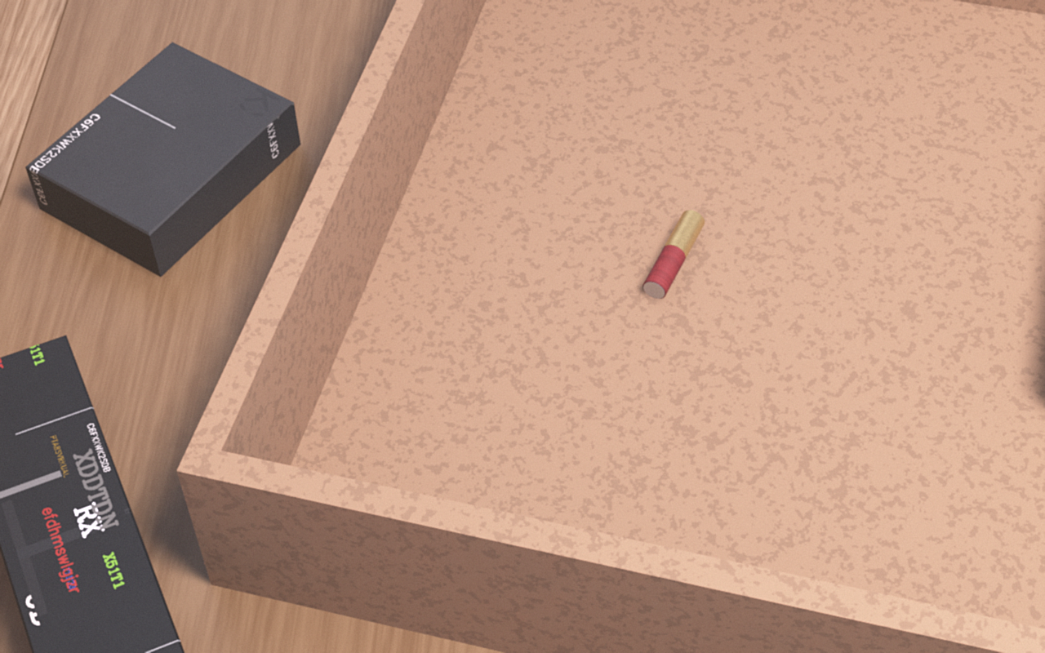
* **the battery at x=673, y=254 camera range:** 28.9 inches.
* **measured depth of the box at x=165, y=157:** 29.7 inches.
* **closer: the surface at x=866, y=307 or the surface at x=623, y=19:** The surface at x=866, y=307.
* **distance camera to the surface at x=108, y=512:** 24.8 inches.
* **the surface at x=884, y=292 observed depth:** 28.9 inches.
